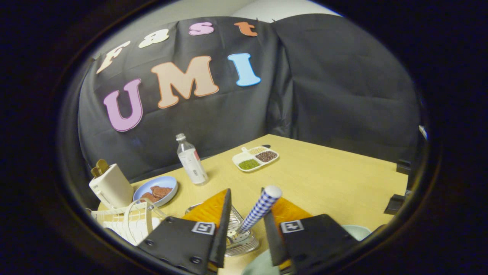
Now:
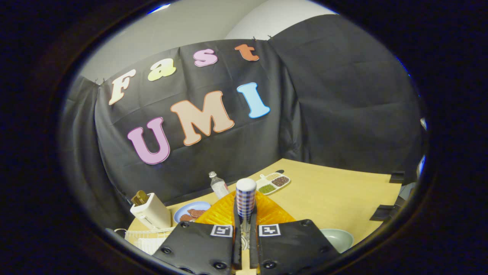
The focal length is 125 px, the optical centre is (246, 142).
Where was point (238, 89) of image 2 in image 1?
[229, 57]
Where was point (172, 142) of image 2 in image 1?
[146, 105]
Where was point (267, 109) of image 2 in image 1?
[258, 79]
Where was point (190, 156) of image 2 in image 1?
[164, 122]
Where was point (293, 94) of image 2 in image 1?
[287, 72]
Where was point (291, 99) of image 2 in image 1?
[285, 76]
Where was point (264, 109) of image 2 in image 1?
[254, 79]
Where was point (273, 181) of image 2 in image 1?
[257, 156]
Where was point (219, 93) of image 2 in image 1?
[208, 58]
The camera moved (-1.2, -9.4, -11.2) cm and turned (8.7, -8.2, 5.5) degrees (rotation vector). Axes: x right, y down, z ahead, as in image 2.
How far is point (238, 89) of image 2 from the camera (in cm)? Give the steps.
Same point in image 1: (229, 57)
Lens distortion: too large to triangulate
Depth by eye ≈ 88.2 cm
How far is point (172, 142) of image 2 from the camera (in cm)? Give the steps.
Same point in image 1: (146, 105)
Lens distortion: too large to triangulate
Depth by eye ≈ 71.3 cm
